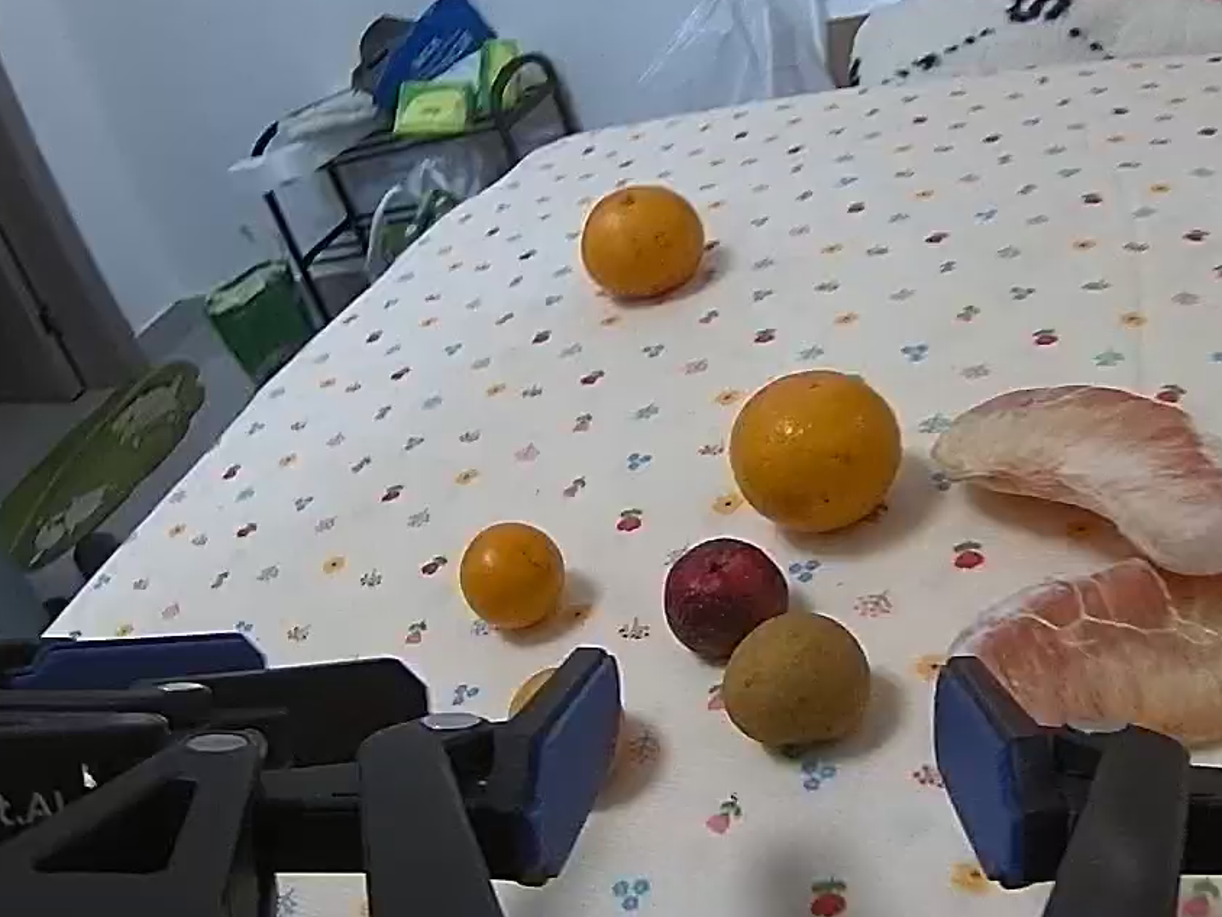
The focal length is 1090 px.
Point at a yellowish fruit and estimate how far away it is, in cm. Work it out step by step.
Location: (818, 444)
Edges: (729, 451), (899, 451)
Apparent span = 899 − 729 = 170 px
Actual span ≈ 3.9 cm
Depth = focal length × actual span ÷ apparent span = 1090 × 3.9 ÷ 170 = 25.0 cm
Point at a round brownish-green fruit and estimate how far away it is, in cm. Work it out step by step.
Location: (795, 685)
Edges: (723, 677), (869, 677)
Apparent span = 869 − 723 = 146 px
Actual span ≈ 2.8 cm
Depth = focal length × actual span ÷ apparent span = 1090 × 2.8 ÷ 146 = 20.9 cm
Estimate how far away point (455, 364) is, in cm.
37.6
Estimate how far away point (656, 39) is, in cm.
181.4
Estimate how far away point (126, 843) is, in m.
0.07
